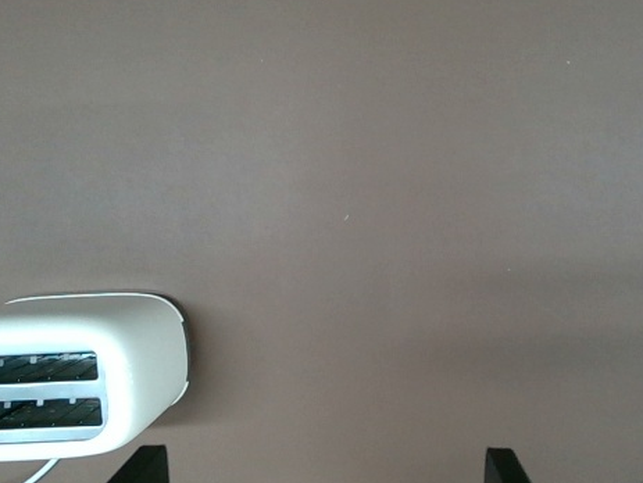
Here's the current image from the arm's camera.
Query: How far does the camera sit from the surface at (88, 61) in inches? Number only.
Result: 24.9
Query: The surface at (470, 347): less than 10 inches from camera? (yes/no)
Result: no
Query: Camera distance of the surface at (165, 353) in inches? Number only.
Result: 22.0
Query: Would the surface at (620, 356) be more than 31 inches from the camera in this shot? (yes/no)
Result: no
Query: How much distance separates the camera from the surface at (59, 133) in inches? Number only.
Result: 25.0
